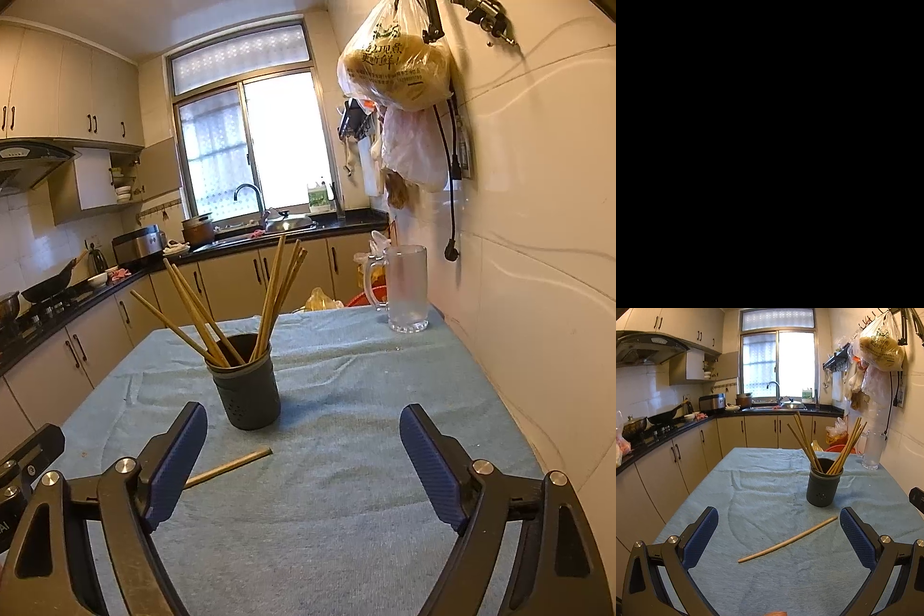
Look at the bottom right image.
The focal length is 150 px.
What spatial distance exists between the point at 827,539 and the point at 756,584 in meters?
0.166

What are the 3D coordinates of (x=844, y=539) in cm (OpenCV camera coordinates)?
(15.3, 16.2, 24.3)

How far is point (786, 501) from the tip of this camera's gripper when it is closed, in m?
0.245

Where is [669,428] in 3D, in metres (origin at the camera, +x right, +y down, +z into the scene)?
(-0.938, -0.318, 1.101)

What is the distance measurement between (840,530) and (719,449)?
5.524 ft

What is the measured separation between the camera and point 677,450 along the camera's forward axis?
3.305ft

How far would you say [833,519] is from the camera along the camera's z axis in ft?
0.965

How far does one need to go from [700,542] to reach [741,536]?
21.7 centimetres

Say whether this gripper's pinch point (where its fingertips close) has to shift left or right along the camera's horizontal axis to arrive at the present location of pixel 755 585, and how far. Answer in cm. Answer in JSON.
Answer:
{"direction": "left", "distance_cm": 3.7}

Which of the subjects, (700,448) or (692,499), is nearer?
(692,499)

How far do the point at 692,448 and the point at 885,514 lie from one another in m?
1.403

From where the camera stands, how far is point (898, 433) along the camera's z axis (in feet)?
1.644

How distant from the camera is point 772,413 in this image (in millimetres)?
1484

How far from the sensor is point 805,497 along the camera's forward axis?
37.7 cm

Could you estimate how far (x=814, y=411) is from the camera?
4.755 feet

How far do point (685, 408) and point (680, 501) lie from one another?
1.183 meters

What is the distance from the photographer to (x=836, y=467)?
0.320 m

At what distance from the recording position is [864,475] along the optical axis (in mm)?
456

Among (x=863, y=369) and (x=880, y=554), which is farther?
(x=863, y=369)

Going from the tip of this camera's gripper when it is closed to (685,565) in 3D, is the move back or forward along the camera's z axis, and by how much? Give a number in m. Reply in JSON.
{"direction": "back", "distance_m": 0.074}

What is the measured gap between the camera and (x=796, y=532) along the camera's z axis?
0.276 m

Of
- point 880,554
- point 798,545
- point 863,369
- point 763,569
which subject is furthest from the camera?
point 863,369

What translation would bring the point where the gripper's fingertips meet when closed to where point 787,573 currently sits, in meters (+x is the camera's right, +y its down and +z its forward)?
(0.019, 0.151, 0.065)

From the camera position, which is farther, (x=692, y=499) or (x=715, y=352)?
(x=715, y=352)

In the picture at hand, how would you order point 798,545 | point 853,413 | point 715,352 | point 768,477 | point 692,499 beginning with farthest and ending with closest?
point 715,352
point 853,413
point 768,477
point 692,499
point 798,545

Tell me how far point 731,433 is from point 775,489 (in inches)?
54.46

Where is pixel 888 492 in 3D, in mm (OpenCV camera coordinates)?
(386, 98, 353)
